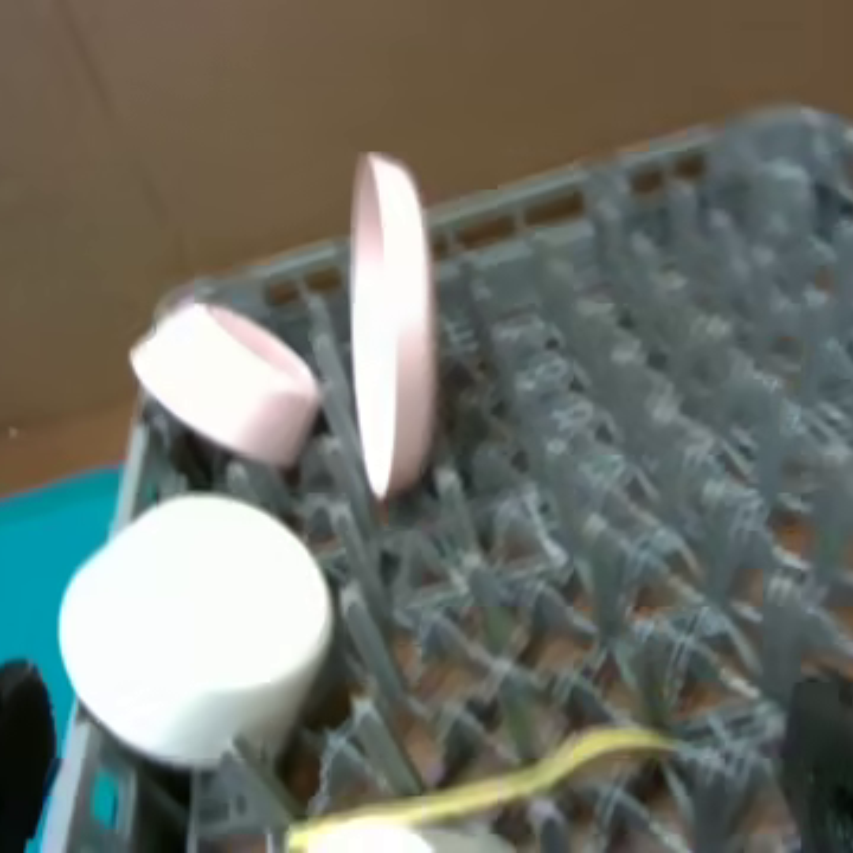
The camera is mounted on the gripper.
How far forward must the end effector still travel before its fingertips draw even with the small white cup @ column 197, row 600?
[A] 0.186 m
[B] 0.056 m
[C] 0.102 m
A
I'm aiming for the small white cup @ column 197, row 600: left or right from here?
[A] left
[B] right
A
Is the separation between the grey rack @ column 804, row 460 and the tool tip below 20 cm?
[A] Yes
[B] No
B
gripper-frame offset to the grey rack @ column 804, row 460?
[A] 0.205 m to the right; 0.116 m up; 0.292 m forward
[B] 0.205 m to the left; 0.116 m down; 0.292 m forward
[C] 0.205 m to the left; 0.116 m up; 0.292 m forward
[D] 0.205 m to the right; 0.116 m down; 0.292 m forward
D
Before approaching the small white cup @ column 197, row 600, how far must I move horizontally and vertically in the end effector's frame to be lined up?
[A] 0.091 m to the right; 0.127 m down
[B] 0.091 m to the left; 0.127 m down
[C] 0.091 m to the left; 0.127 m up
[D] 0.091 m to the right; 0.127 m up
B
